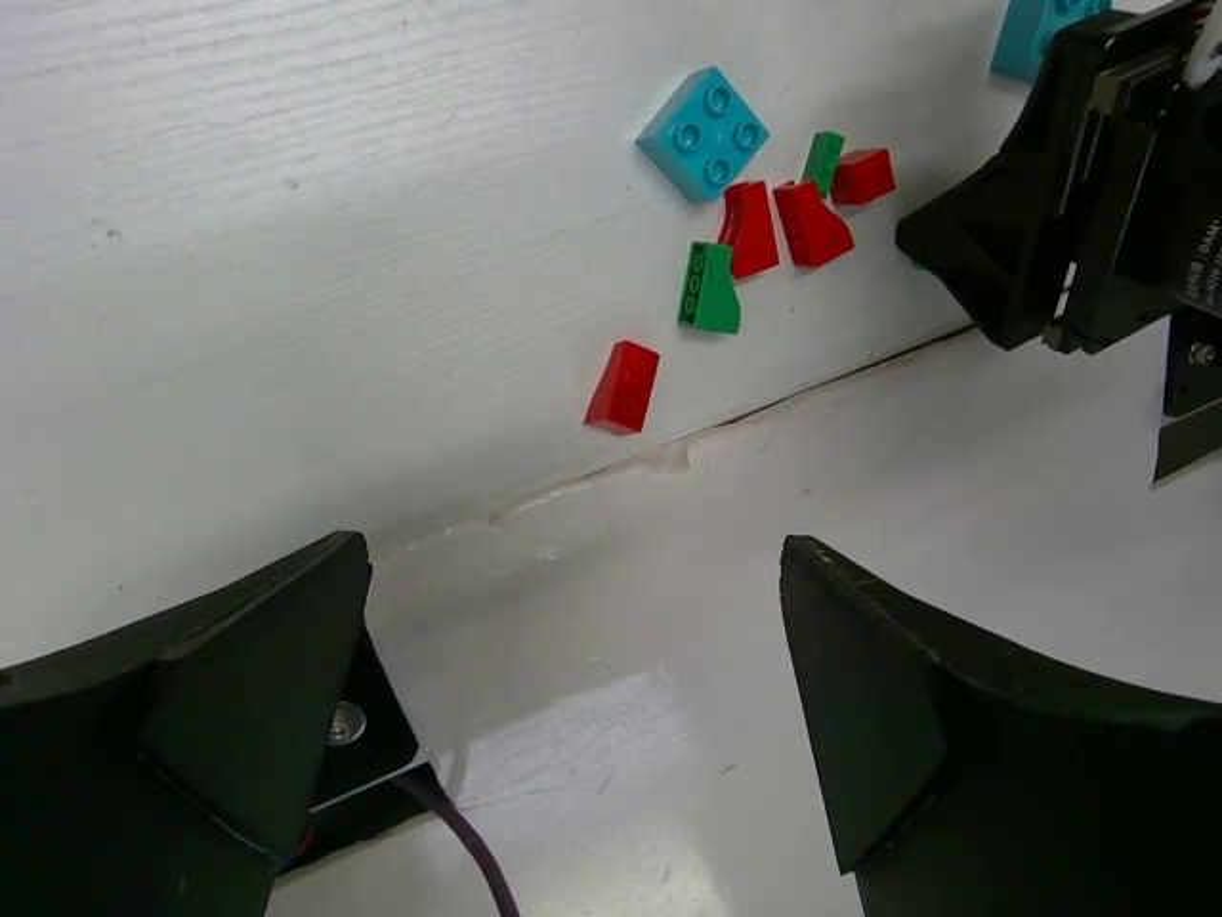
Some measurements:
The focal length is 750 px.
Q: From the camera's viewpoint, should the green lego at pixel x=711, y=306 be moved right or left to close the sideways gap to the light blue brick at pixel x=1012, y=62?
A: right
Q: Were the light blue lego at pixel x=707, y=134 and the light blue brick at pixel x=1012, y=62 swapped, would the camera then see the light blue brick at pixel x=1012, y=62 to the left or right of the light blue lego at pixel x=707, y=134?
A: left
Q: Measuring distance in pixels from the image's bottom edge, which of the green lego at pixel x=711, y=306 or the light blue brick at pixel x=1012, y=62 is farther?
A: the light blue brick
